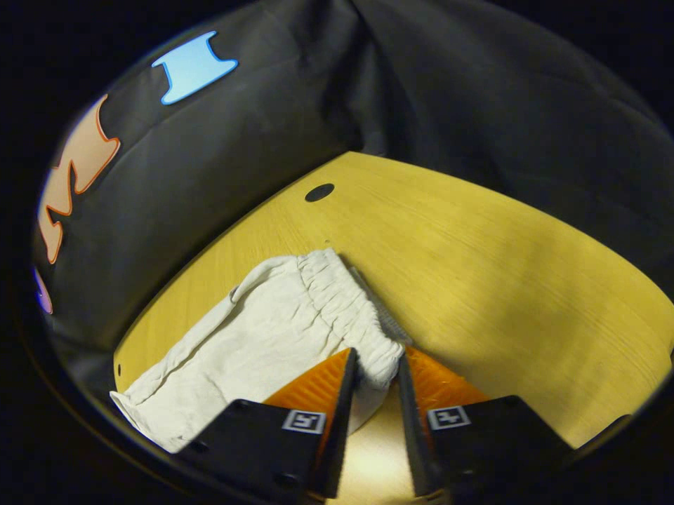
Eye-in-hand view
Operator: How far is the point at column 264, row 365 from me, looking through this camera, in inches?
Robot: 6.1 inches
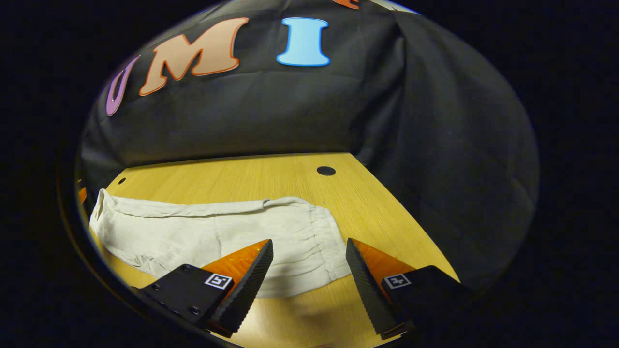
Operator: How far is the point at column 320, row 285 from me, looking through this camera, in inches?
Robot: 5.4 inches
